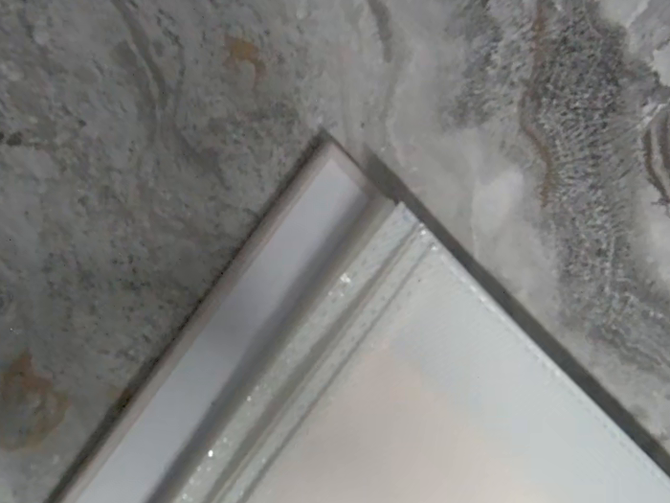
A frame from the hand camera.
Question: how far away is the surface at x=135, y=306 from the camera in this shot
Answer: 118 mm

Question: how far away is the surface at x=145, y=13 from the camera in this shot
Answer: 115 mm

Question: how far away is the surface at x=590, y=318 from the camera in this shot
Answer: 169 mm

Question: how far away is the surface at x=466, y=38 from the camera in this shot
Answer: 147 mm

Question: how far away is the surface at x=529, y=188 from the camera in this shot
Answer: 157 mm

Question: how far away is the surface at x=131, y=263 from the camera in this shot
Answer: 117 mm

